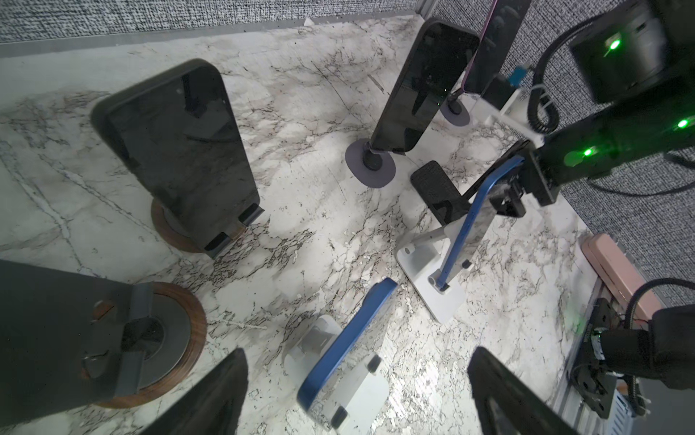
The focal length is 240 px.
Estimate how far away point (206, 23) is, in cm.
38.4
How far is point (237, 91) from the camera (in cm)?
34.3
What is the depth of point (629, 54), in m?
0.18
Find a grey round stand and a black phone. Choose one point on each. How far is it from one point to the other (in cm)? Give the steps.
Grey round stand: pixel (377, 177), depth ~ 37.9 cm
Black phone: pixel (445, 46), depth ~ 23.6 cm
Offset across the image ~ 10.9 cm
Depth offset = 37.9 - 23.6 = 14.3 cm
Straight-line distance = sqrt(offset across the image**2 + depth offset**2) = sqrt(10.9**2 + 14.3**2) = 18.0 cm
